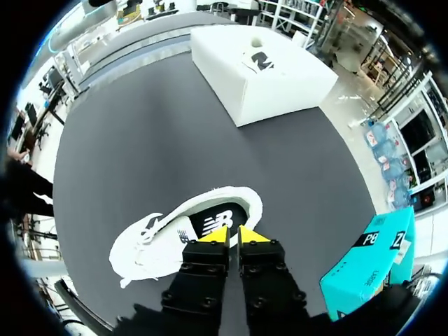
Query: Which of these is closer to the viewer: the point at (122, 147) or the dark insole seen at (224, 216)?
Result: The dark insole seen at (224, 216).
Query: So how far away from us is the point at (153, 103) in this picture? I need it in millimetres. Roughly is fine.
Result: 333 millimeters.
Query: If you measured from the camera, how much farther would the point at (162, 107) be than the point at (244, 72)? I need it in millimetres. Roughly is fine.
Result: 131 millimeters.
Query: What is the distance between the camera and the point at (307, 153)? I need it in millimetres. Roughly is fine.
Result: 326 millimeters.
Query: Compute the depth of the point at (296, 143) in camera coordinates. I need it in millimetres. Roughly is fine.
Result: 332 millimeters.
